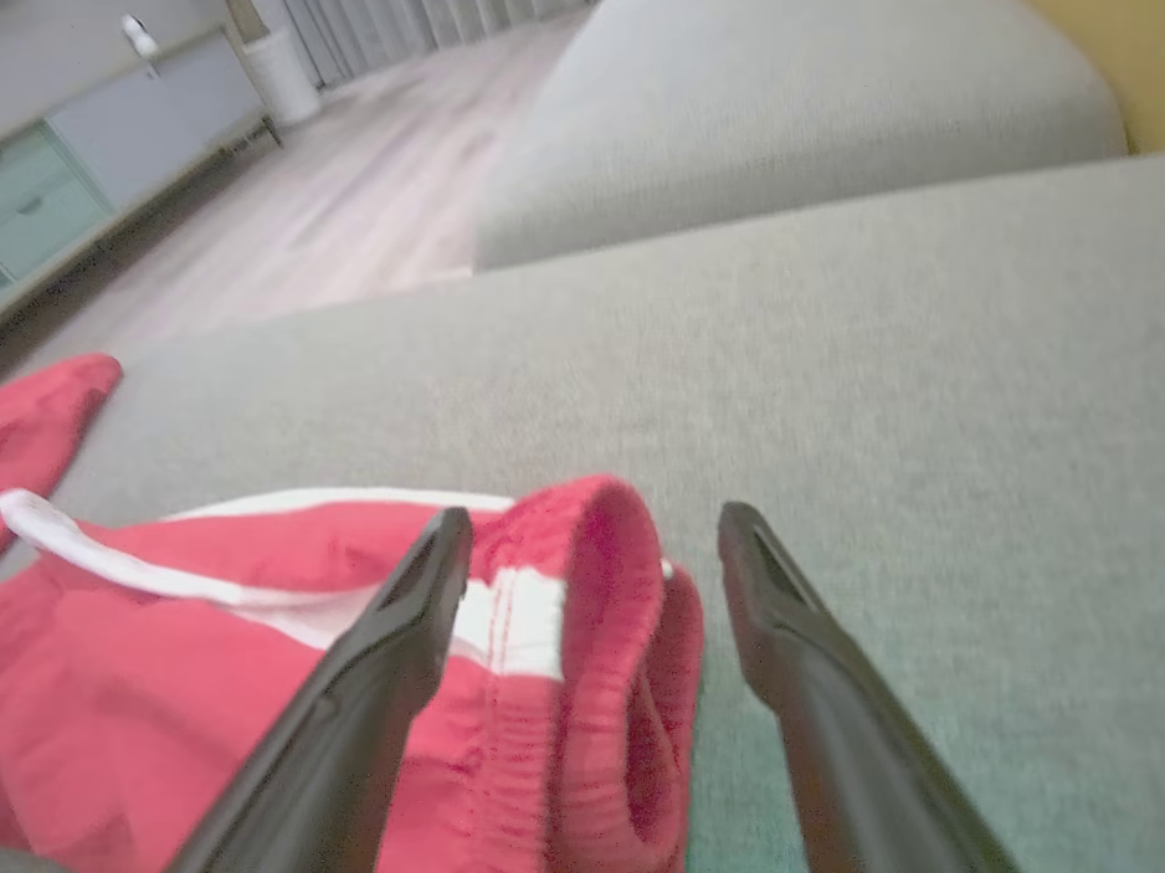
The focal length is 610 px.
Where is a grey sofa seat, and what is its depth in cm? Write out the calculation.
Pixel: (747, 98)
Endpoints: (512, 133), (1059, 34)
Size in pixels = √((1059 − 512)² + (133 − 34)²) = 556 px
True size ≈ 50.1 cm
Depth = focal length × true size / size in pixels = 610 × 50.1 / 556 = 55.0 cm
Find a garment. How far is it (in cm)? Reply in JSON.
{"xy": [101, 682], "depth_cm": 18.2}
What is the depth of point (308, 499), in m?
0.227
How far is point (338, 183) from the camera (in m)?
2.044
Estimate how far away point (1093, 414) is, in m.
0.186
